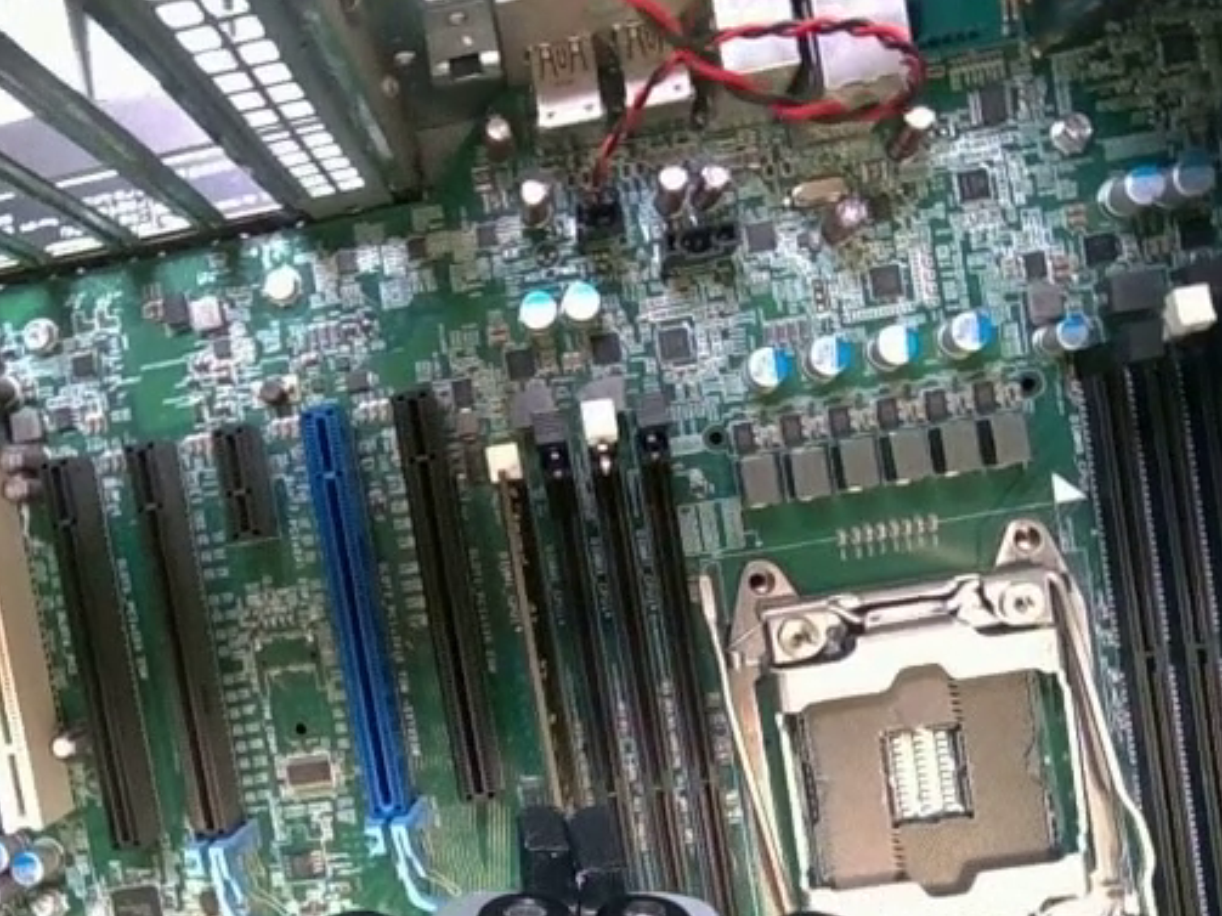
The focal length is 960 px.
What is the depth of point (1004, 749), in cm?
20.3
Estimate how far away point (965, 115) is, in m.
0.200
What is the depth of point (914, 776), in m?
0.206
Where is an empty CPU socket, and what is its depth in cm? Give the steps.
Pixel: (917, 764)
Opposite edges: (782, 806), (1101, 729)
Apparent size = √((1101 − 782)² + (806 − 729)²) = 328 px
True size ≈ 7.0 cm
Depth = focal length × true size / apparent size = 960 × 7.0 / 328 = 20.5 cm
